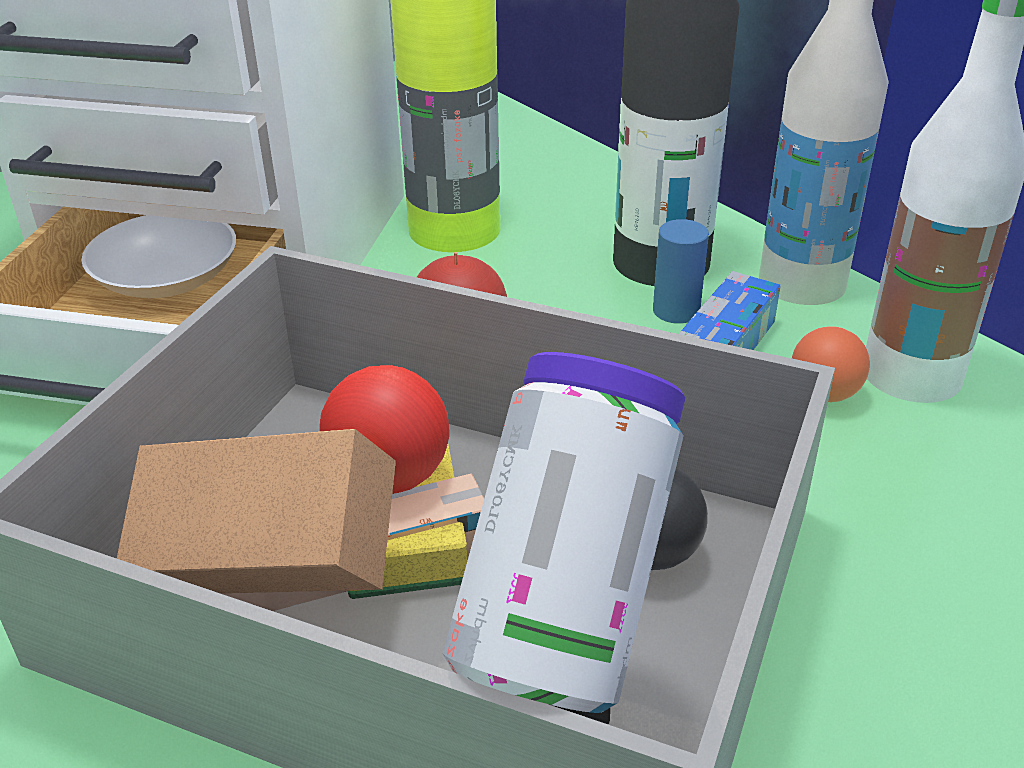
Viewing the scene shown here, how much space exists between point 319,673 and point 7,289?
50.0cm

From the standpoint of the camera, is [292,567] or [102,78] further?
[102,78]

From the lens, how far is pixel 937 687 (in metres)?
0.620

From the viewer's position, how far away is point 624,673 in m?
0.493

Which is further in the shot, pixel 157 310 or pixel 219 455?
pixel 157 310

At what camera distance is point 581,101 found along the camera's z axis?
186.7 centimetres

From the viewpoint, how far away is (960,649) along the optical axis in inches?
25.25

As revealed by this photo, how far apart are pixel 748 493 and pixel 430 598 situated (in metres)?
0.225

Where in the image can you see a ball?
(838, 356)

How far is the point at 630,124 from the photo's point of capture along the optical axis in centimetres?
89.1

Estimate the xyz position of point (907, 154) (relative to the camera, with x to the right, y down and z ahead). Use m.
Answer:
(0.945, -0.548, 2.612)

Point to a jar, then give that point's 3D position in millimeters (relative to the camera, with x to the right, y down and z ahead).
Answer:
(568, 532), at (24, 64, 473)

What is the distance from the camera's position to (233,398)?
30.38 inches

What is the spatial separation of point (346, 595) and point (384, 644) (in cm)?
4.7

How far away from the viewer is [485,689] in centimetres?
47.8

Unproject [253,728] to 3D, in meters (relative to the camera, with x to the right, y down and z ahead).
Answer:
(-0.135, 0.180, 0.572)

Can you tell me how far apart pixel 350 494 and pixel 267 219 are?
0.349m

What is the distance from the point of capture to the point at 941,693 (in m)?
0.617

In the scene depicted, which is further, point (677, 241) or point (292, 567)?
point (677, 241)
